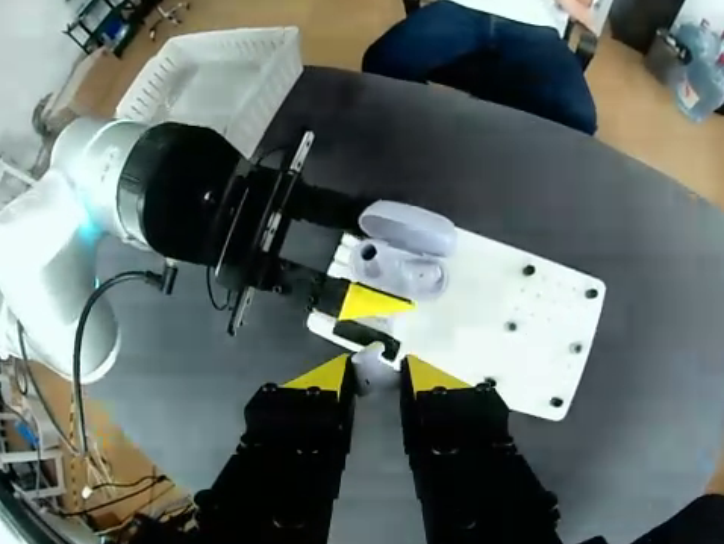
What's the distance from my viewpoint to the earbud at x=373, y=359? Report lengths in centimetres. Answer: Close to 10.9 centimetres.
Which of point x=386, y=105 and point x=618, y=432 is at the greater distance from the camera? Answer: Point x=386, y=105 sits farther back.
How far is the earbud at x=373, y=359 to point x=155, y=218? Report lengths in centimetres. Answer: 11.3 centimetres or so.
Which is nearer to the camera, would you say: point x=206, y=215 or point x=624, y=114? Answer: Should be point x=206, y=215.
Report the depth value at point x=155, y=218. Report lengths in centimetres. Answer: That's 12.3 centimetres.
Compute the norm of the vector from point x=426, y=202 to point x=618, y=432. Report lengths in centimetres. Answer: Straight line: 36.8 centimetres.
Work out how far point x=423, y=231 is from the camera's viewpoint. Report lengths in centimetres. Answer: About 14.3 centimetres from the camera.
